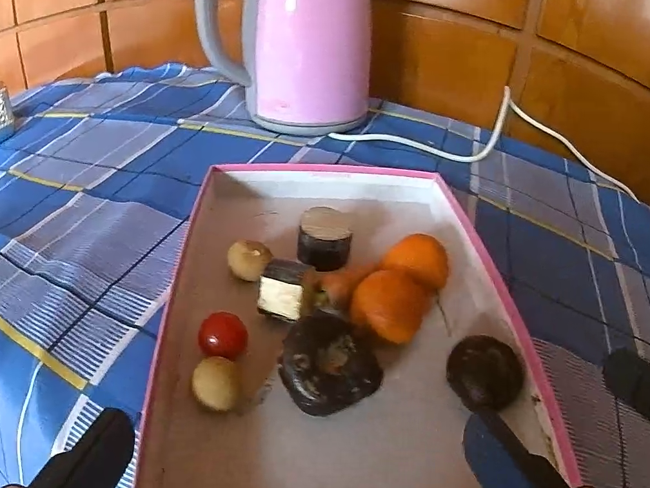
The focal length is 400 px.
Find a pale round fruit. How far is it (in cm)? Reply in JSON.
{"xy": [216, 375], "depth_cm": 17.3}
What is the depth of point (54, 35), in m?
0.65
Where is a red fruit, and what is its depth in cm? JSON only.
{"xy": [224, 334], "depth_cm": 19.3}
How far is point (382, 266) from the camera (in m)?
0.23
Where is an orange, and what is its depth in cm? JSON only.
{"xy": [417, 255], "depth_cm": 21.8}
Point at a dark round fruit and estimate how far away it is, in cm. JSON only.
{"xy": [485, 369], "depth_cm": 17.8}
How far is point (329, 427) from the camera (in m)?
0.18
